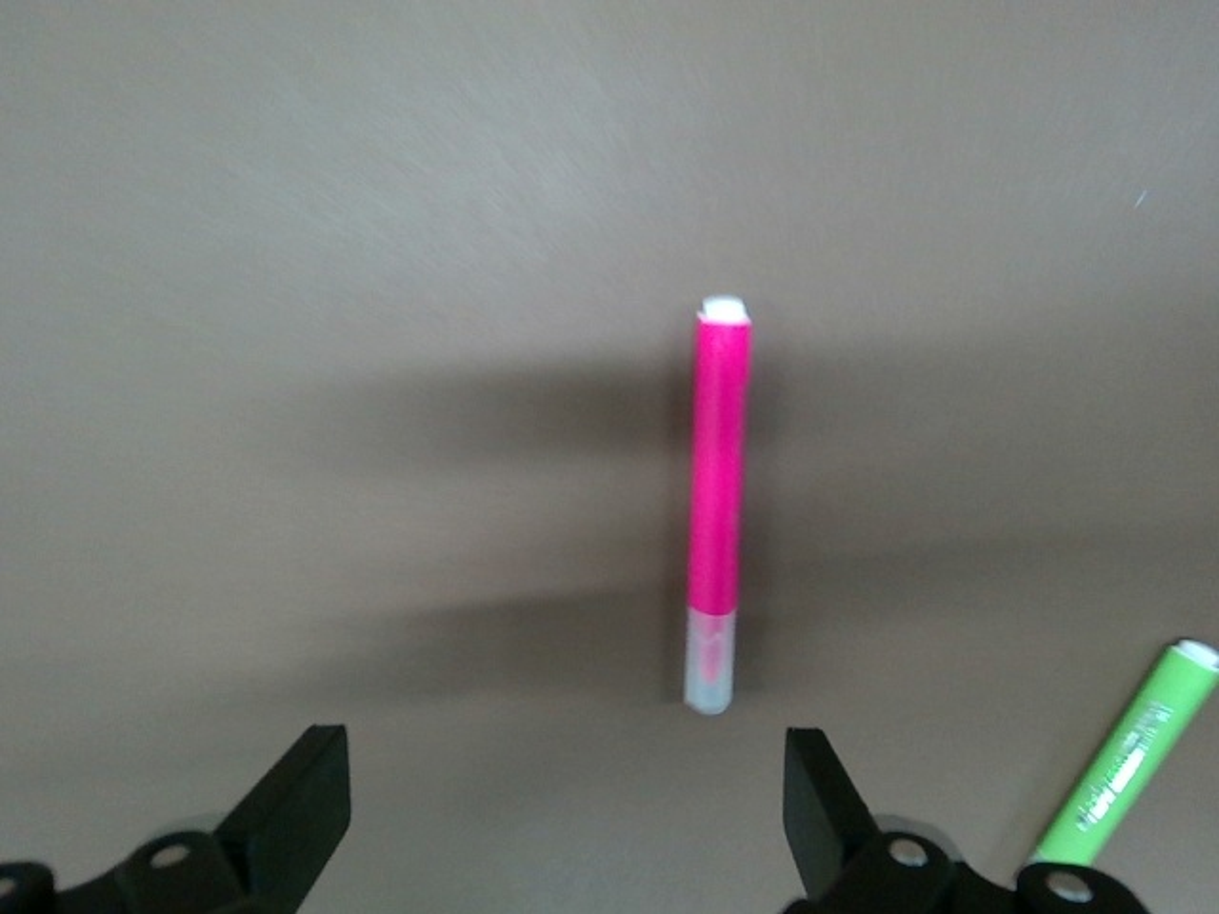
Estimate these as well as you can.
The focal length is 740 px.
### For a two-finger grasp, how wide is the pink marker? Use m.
0.015 m

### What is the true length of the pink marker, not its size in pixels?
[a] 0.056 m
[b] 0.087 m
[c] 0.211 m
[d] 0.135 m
[d] 0.135 m

